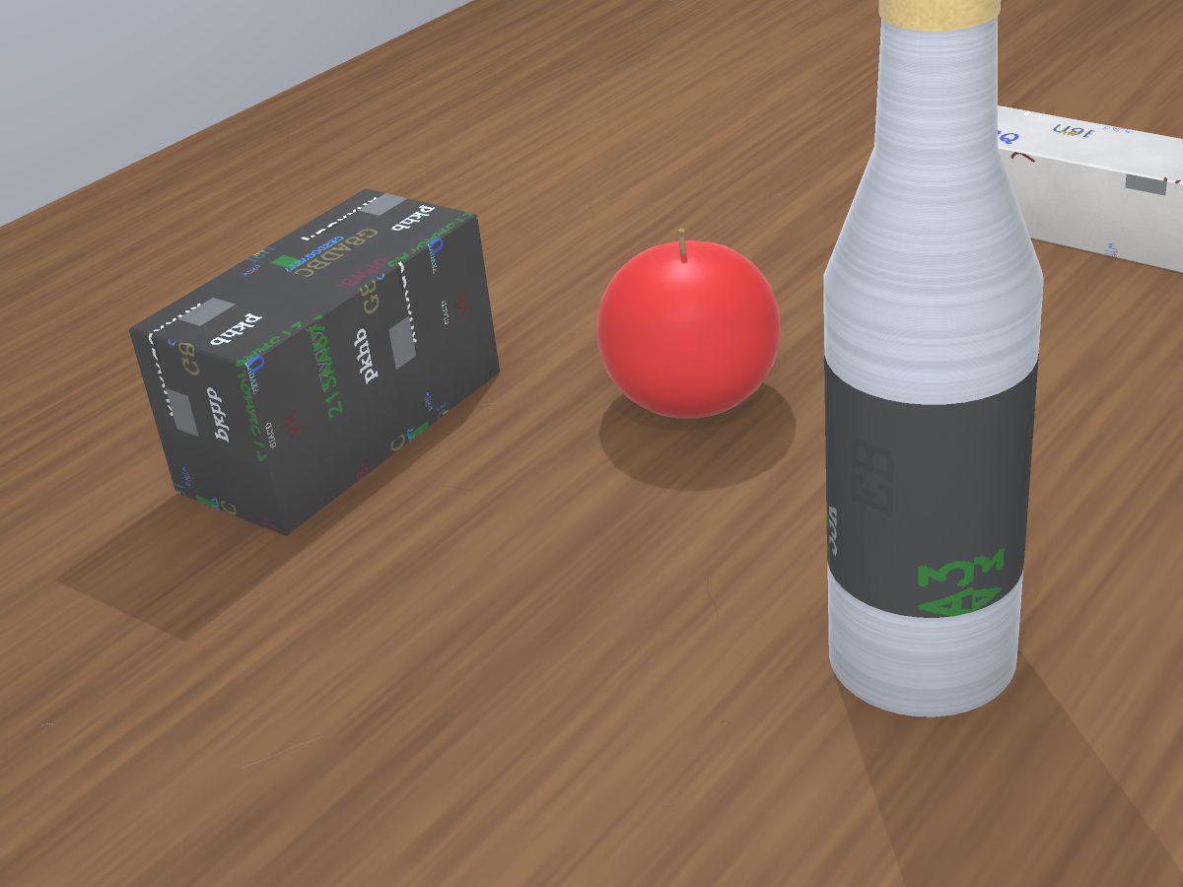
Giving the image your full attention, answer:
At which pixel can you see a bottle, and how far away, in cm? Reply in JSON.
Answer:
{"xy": [931, 379], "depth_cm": 43.2}

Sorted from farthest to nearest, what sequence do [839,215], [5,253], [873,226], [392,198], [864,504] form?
[5,253]
[839,215]
[392,198]
[864,504]
[873,226]

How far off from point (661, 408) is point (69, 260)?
14.47 inches

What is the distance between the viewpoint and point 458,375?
0.674m

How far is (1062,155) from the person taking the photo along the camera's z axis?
28.64 inches

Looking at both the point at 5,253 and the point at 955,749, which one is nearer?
the point at 955,749

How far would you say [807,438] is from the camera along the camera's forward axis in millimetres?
634

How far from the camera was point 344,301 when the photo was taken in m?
0.604

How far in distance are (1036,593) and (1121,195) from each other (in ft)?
0.818

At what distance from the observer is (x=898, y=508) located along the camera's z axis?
459mm

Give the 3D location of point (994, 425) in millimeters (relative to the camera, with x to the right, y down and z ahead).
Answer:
(111, -5, 443)

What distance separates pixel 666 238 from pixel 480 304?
150 mm

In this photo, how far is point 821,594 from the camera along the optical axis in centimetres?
55.3

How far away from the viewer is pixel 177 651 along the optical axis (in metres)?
0.560

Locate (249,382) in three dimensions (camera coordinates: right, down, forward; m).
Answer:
(-0.122, -0.022, 0.573)

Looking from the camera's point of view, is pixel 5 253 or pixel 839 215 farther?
pixel 5 253

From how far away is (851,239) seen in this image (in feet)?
1.428

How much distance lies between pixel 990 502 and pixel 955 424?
0.032m
